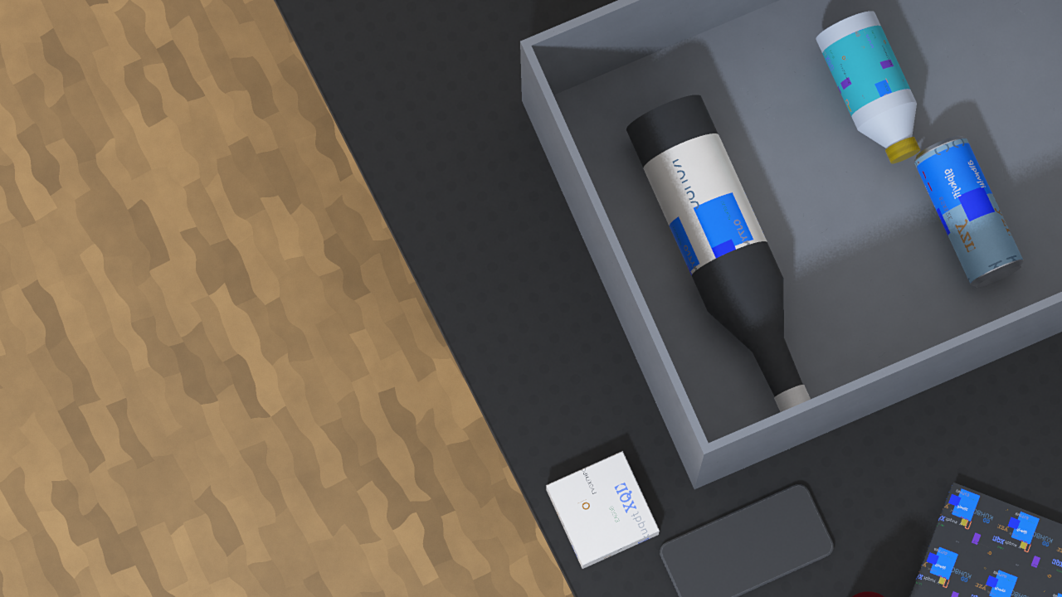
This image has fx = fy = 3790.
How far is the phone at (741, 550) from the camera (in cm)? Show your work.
Actual size: about 14.8 cm
Edges: (672, 582), (819, 516)
Size in the image = sqrt((819 - 672)^2 + (582 - 516)^2) = 161 px
Depth = focal length * actual size / size in the image = 3790 * 14.8 / 161 = 348.4 cm
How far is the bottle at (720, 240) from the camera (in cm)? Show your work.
Actual size: about 30.0 cm
Edges: (660, 106), (795, 405)
Size in the image = sqrt((795 - 660)^2 + (405 - 106)^2) = 328 px
Depth = focal length * actual size / size in the image = 3790 * 30.0 / 328 = 346.6 cm
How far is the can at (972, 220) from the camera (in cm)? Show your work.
Actual size: about 13.8 cm
Edges: (937, 142), (1000, 279)
Size in the image = sqrt((1000 - 937)^2 + (279 - 142)^2) = 151 px
Depth = focal length * actual size / size in the image = 3790 * 13.8 / 151 = 346.4 cm
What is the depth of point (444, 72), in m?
3.55
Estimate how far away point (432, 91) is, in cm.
354.7
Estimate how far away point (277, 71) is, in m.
4.29
